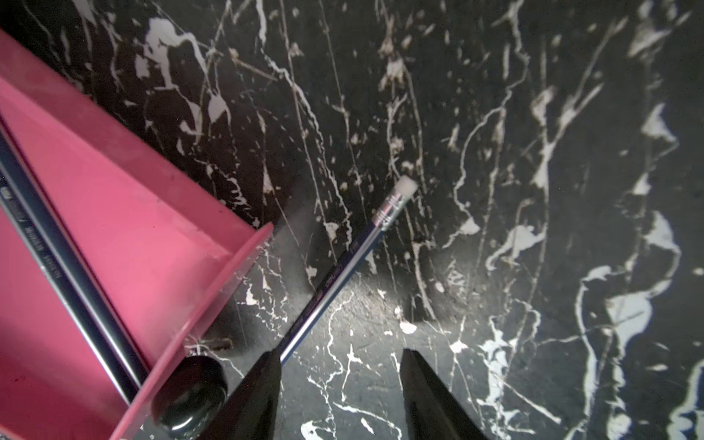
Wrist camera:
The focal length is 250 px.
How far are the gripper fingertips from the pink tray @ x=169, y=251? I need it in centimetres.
Roughly 9 centimetres.
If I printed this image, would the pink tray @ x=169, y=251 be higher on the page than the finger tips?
Yes.
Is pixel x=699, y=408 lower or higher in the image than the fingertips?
Lower.
